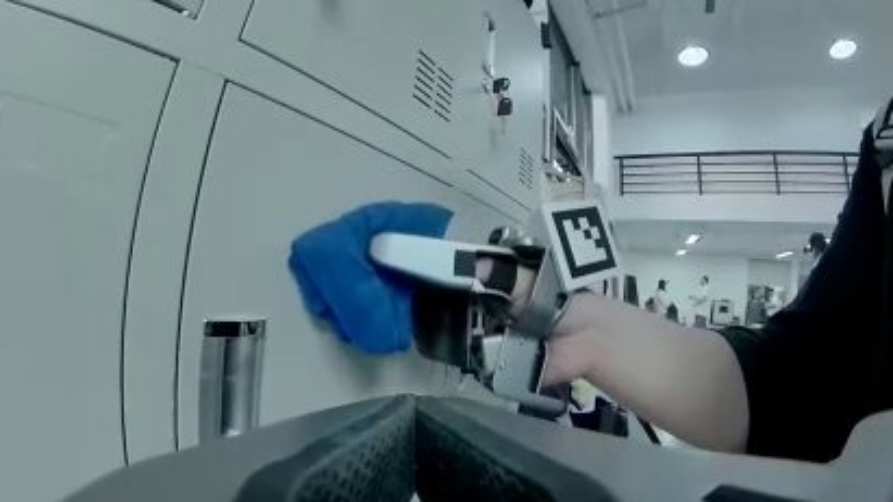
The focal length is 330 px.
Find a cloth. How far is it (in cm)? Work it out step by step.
Location: (357, 277)
Endpoints: (291, 245), (409, 281)
Size in the image = √((409 - 291)² + (281 - 245)²) = 123 px
Physical size ≈ 8.7 cm
Distance = focal length × physical size / size in the image = 330 × 8.7 / 123 = 23.3 cm
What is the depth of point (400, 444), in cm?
9.2
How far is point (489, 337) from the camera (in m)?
0.23
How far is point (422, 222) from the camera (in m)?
0.25
